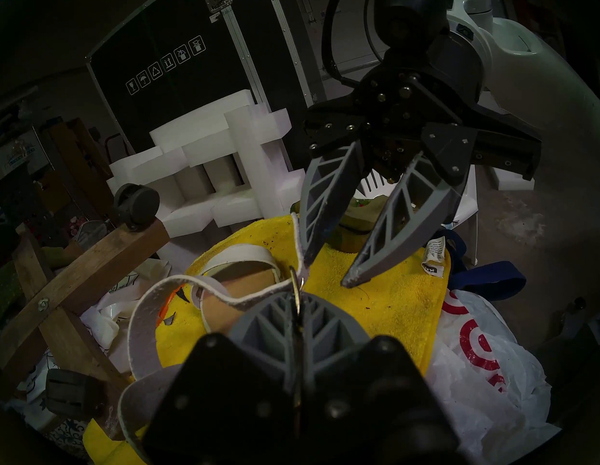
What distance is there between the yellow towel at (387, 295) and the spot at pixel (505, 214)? approx. 168cm
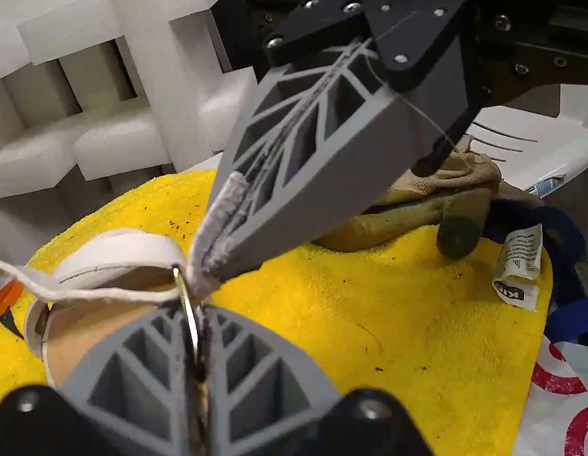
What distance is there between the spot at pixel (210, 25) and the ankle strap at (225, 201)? approx. 100cm
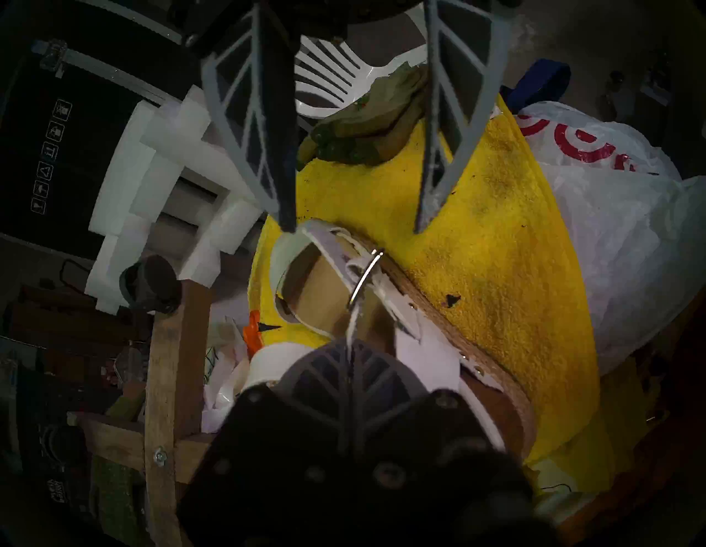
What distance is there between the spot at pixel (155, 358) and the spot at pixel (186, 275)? approx. 87cm
